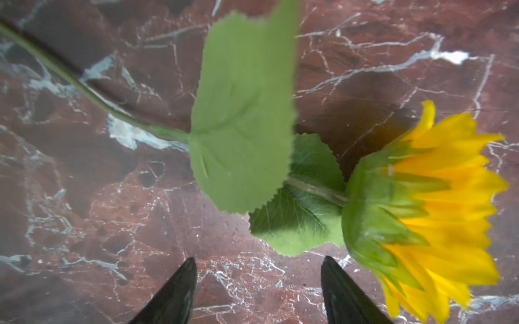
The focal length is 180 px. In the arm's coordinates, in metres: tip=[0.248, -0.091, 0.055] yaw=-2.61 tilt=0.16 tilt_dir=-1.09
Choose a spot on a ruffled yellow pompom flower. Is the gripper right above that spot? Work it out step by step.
Ruffled yellow pompom flower: at (442, 254)
Spot straight below the gripper: (258, 230)
Offset right in the image ~ 0.081 m
Offset up in the image ~ 0.015 m, ignoring height (the point only appears below the landing spot because of the viewpoint)
Image right, in the arm's axes = (cos(yaw), sin(yaw)) = (cos(-2.61), sin(-2.61)) = (-0.862, -0.507)
Image up, in the arm's axes = (-sin(yaw), cos(yaw)) = (0.507, -0.862)
Move = offset right * image right + offset up * image up = 0.081 * (-0.862, -0.507) + 0.015 * (0.507, -0.862) = (-0.062, -0.054) m
Goal = tip + move = (0.248, -0.091) + (-0.062, -0.054) = (0.186, -0.145) m
Length of the move = sqrt((-0.062)**2 + (-0.054)**2) = 0.082 m
Lined up (within 0.02 m)? 0.082 >= 0.02, so no
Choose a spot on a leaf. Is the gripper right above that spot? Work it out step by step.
Leaf: at (310, 223)
Spot straight below the gripper: (258, 230)
Offset right in the image ~ 0.034 m
Offset up in the image ~ 0.004 m
Image right, in the arm's axes = (cos(yaw), sin(yaw)) = (cos(-2.61), sin(-2.61)) = (-0.862, -0.507)
Image up, in the arm's axes = (-sin(yaw), cos(yaw)) = (0.507, -0.862)
Move = offset right * image right + offset up * image up = 0.034 * (-0.862, -0.507) + 0.004 * (0.507, -0.862) = (-0.027, -0.021) m
Goal = tip + move = (0.248, -0.091) + (-0.027, -0.021) = (0.221, -0.112) m
Length of the move = sqrt((-0.027)**2 + (-0.021)**2) = 0.034 m
Lined up (within 0.02 m)? 0.034 >= 0.02, so no
